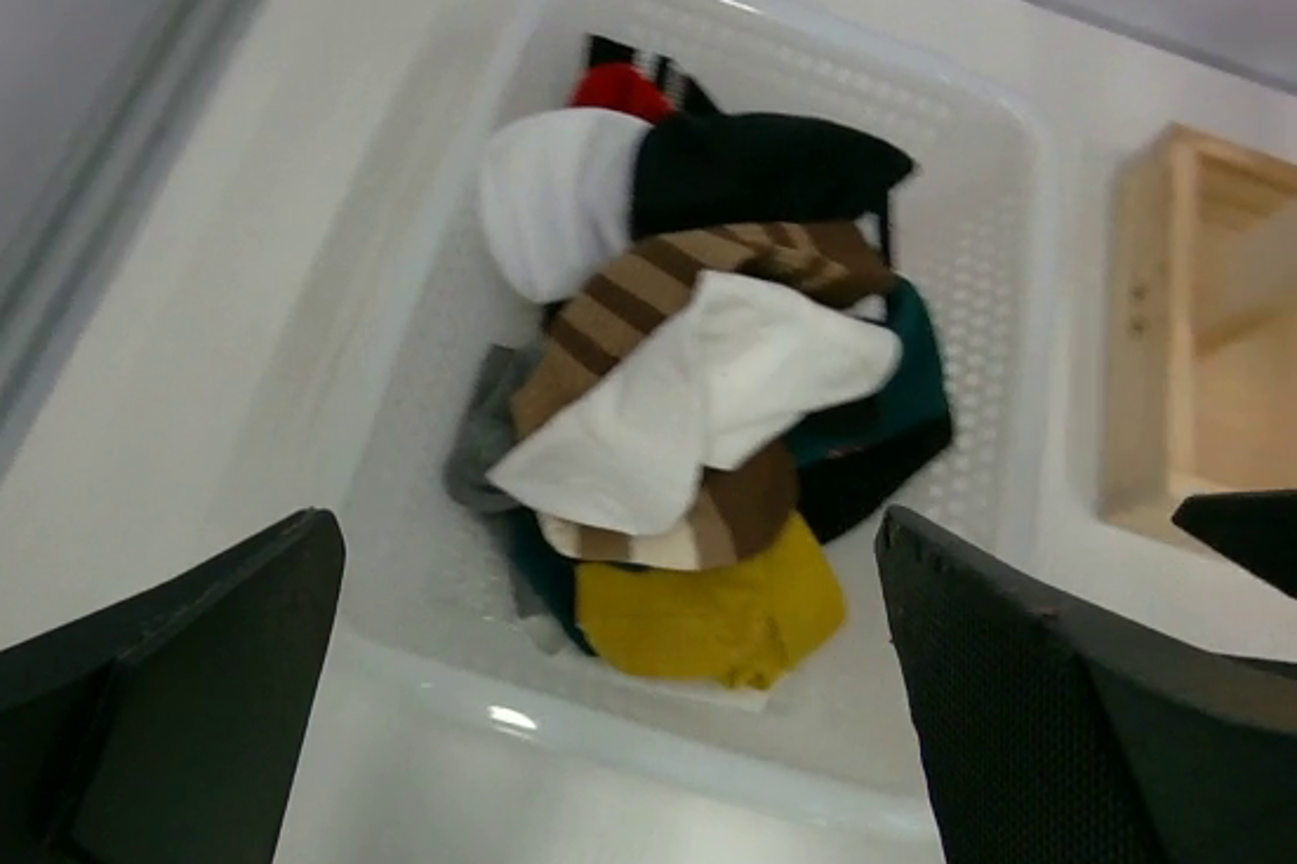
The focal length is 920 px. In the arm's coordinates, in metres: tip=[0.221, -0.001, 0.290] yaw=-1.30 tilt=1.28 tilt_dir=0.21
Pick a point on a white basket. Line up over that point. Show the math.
White basket: at (975, 217)
Where the gripper would land: (511, 675)
Gap right in the image: about 0.225 m
Gap up in the image: about 0.229 m
Image right, in the arm's axes = (cos(yaw), sin(yaw)) = (cos(-1.30), sin(-1.30)) = (0.267, -0.964)
Image up, in the arm's axes = (-sin(yaw), cos(yaw)) = (0.964, 0.267)
Move = gap right * image right + gap up * image up = 0.225 * (0.267, -0.964) + 0.229 * (0.964, 0.267) = (0.281, -0.156) m
New position = tip + move = (0.221, -0.001) + (0.281, -0.156) = (0.502, -0.157) m
Distance to move = sqrt(0.281^2 + (-0.156)^2) = 0.321 m
Lined up already (within 0.02 m)? 0.321 >= 0.02, so no
